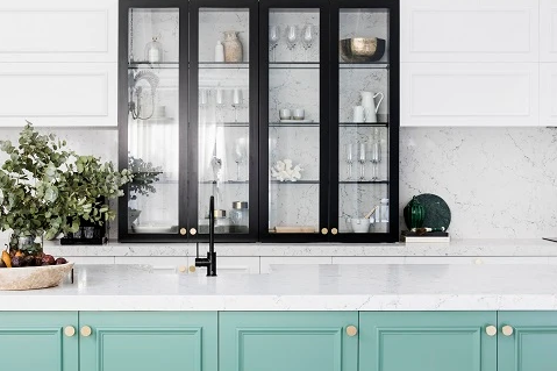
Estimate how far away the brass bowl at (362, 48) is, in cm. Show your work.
Edge pixels: (340, 49), (385, 49)
Real size ≈ 26.9 cm
Apparent size = 385 - 340 = 45 px
Focal length ≈ 830 px
Depth = focal length × real size / apparent size = 830 × 26.9 / 45 = 496.2 cm
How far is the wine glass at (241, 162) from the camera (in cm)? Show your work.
Edge pixels: (242, 137), (241, 181)
Real size ≈ 26.4 cm
Apparent size = √((242 - 241)² + (181 - 137)²) = 44 px
Depth = focal length × real size / apparent size = 830 × 26.4 / 44 = 498.0 cm
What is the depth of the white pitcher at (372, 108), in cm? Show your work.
Edge pixels: (372, 91), (372, 123)
Real size ≈ 18.7 cm
Apparent size = 123 - 91 = 32 px
Depth = focal length × real size / apparent size = 830 × 18.7 / 32 = 485.0 cm
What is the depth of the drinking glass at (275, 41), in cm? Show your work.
Edge pixels: (275, 25), (273, 62)
Real size ≈ 22.3 cm
Apparent size = √((275 - 273)² + (62 - 25)²) = 37 px
Depth = focal length × real size / apparent size = 830 × 22.3 / 37 = 500.2 cm
